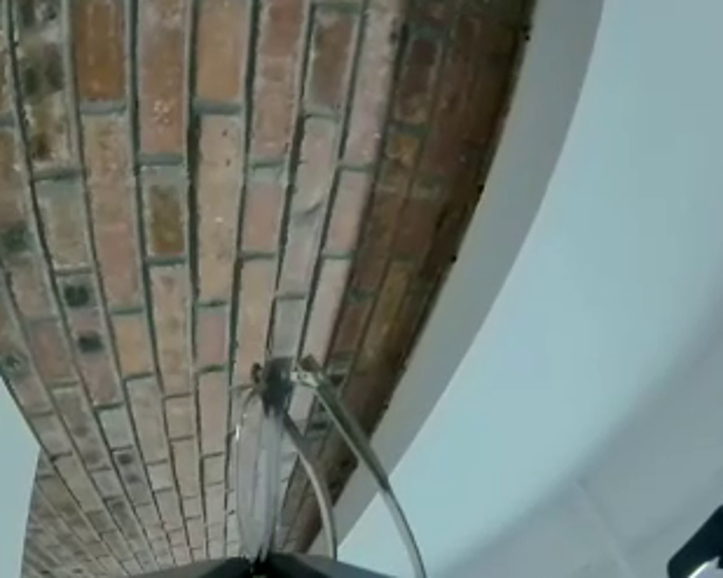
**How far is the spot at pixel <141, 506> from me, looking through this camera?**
60.7 cm.

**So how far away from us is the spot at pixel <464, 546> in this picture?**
Somewhere near 134.6 cm.

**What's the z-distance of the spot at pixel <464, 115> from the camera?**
About 51.1 cm.

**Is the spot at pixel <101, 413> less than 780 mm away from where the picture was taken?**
yep

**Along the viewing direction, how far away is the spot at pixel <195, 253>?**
Close to 42.0 cm.

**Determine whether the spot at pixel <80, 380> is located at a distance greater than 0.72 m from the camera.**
nope

